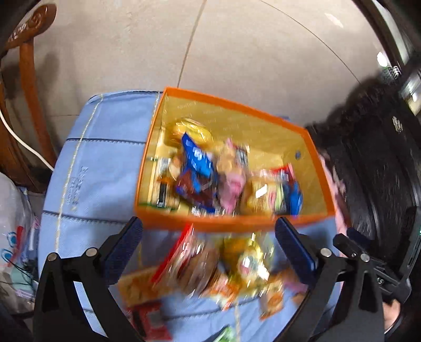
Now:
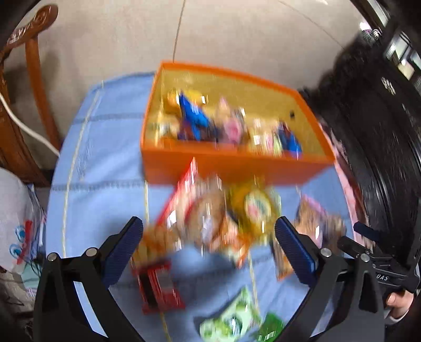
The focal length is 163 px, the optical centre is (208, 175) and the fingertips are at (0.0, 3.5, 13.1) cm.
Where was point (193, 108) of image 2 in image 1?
[196, 151]
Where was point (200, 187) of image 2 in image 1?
[195, 249]
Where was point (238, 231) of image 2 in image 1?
[228, 281]
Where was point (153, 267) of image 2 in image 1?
[144, 308]
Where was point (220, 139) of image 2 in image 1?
[220, 189]
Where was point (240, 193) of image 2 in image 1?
[235, 247]
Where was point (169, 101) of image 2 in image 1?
[171, 131]
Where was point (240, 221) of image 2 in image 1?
[231, 273]
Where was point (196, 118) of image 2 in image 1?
[198, 164]
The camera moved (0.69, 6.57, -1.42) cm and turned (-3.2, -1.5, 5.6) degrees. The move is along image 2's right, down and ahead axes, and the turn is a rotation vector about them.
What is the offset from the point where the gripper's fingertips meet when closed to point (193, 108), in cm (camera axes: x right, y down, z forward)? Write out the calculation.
Same point in image 1: (196, 151)
Lens distortion: too large to triangulate
Depth by eye ~ 24.1 cm
Right of the camera ~ -2.4 cm
Down from the camera ~ -10.5 cm
Offset = (right, down, depth) - fingertips = (-2.4, -10.5, 24.1) - (0.0, 3.5, 13.1) = (-2.4, -14.0, 11.0) cm
Between the fingers? no
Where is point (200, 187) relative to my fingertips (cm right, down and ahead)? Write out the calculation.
Same point in image 1: (195, 249)
Lens distortion: too large to triangulate
Depth by eye ~ 21.3 cm
Right of the camera = (x - centre x) * depth / focal length = (200 - 208) * 21.3 / 163 = -1.0 cm
Down from the camera = (y - centre y) * depth / focal length = (187 - 175) * 21.3 / 163 = 1.6 cm
Offset = (right, down, depth) - fingertips = (-1.0, 1.6, 21.3) - (0.0, 3.5, 13.1) = (-1.0, -1.9, 8.2) cm
Between the fingers? no
